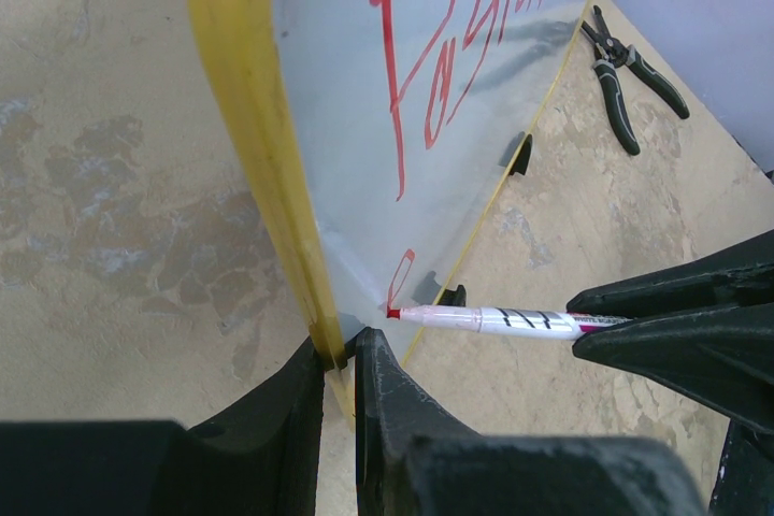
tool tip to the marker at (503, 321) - 5.8cm
